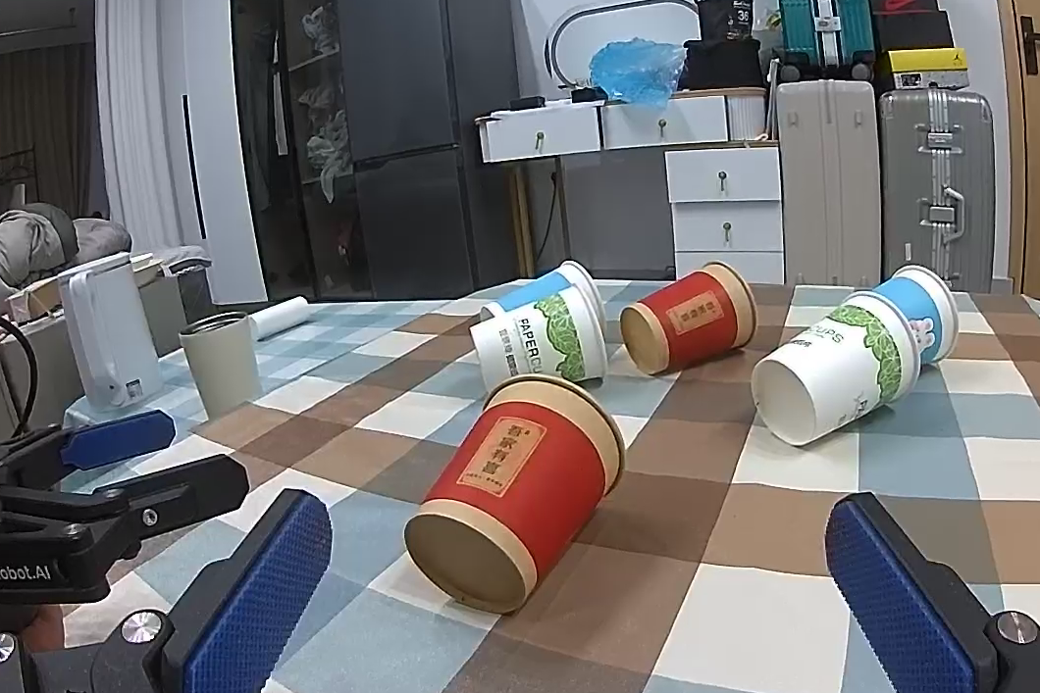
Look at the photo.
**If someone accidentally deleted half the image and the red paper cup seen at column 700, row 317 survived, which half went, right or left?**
Left

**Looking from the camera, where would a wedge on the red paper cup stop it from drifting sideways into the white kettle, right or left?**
Left

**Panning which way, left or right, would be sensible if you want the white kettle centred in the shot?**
Left

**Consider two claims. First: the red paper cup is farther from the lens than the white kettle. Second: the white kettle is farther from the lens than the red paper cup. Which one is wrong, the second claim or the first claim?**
The first claim

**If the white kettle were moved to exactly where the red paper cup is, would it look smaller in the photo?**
No

